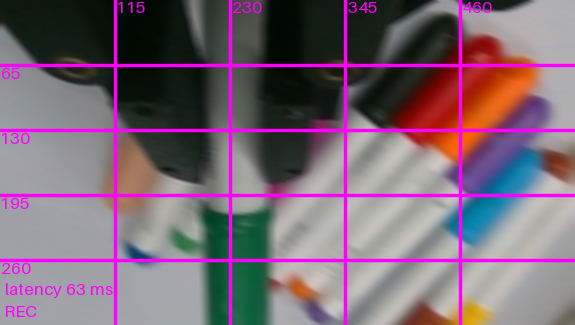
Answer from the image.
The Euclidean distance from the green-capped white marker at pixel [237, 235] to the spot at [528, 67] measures 13.9 centimeters.
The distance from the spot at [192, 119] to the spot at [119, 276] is 14.7 centimeters.
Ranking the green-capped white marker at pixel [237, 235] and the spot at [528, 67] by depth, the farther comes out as the spot at [528, 67].
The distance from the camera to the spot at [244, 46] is 8.8 centimeters.
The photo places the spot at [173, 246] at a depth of 20.6 centimeters.
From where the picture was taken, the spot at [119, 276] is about 20.9 centimeters away.
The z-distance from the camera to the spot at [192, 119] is 8.7 centimeters.
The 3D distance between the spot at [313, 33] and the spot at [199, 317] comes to 19.1 centimeters.
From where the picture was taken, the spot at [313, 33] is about 6.2 centimeters away.
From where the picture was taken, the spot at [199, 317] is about 22.2 centimeters away.
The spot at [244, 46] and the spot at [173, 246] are 13.9 centimeters apart.
